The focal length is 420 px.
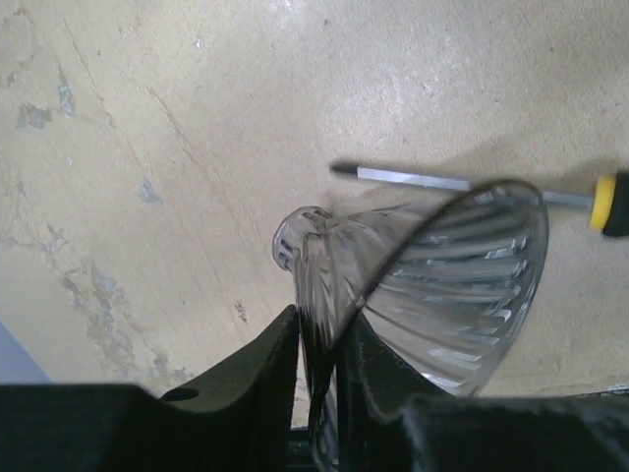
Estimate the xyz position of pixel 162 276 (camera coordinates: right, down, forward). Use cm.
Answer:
(-9.9, 2.7, 28.4)

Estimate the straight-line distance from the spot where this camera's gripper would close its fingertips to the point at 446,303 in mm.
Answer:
56

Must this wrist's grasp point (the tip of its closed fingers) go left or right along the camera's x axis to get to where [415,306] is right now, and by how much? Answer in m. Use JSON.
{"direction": "right", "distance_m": 0.039}

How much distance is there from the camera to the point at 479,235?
0.519 feet

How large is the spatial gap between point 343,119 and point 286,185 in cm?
4.5

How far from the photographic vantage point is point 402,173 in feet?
0.554

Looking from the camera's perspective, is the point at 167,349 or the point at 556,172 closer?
the point at 556,172

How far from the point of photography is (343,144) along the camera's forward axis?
0.176 m

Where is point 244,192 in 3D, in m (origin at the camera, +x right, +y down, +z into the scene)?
(-0.035, -0.022, 0.216)

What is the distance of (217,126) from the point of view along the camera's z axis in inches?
8.07

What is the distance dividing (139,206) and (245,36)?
0.132 metres

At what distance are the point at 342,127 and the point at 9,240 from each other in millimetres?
328

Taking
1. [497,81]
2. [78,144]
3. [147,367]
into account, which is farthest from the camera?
[147,367]

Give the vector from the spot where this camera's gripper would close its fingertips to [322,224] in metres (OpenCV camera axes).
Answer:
(0.000, -0.030, 0.038)

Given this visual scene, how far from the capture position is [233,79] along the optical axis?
0.189m

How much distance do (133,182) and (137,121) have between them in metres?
0.040

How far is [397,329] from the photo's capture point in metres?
0.176

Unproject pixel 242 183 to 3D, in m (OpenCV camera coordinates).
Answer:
(-0.036, -0.026, 0.214)

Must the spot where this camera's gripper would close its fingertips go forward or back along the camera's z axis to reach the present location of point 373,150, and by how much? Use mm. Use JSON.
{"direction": "forward", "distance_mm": 23}

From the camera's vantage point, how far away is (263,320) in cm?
25.4

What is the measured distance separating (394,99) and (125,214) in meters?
0.191

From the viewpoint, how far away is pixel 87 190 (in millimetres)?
280

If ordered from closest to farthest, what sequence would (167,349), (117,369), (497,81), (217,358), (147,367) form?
(497,81)
(217,358)
(167,349)
(147,367)
(117,369)

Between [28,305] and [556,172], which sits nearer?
[556,172]

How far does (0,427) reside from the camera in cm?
3.3

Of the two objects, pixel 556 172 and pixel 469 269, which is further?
pixel 469 269

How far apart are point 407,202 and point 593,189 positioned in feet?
0.221
